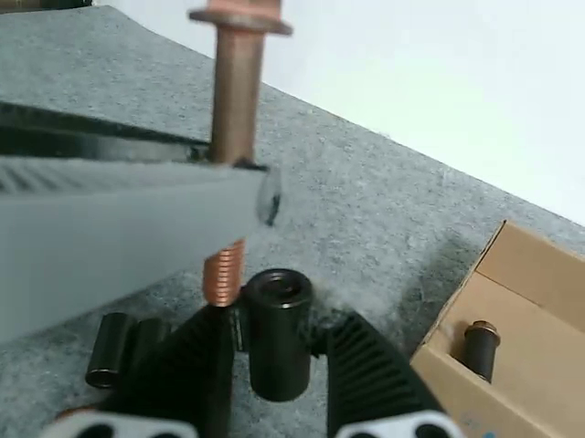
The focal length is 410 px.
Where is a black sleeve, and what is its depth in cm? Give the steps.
Location: (276, 333)
Edges: (277, 268), (277, 401)
Apparent span = 401 − 268 = 133 px
Actual span ≈ 3.8 cm
Depth = focal length × actual span ÷ apparent span = 410 × 3.8 ÷ 133 = 11.7 cm
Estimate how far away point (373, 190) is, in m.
0.393
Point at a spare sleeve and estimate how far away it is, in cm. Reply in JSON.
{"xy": [111, 349], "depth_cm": 20.4}
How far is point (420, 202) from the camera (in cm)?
39.4
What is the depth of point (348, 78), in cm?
48.6
